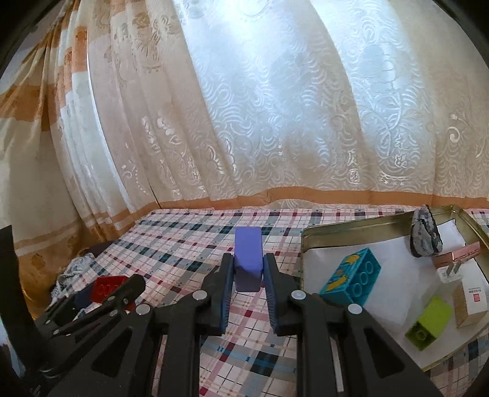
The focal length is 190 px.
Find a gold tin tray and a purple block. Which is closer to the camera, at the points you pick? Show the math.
Gold tin tray: pixel (351, 229), depth ≈ 22.2 cm
Purple block: pixel (247, 260), depth ≈ 11.9 cm
Comparison: 11.9 < 22.2
Closer: purple block
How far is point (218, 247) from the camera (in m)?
0.331
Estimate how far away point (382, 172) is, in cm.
27.0
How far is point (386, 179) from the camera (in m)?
0.272
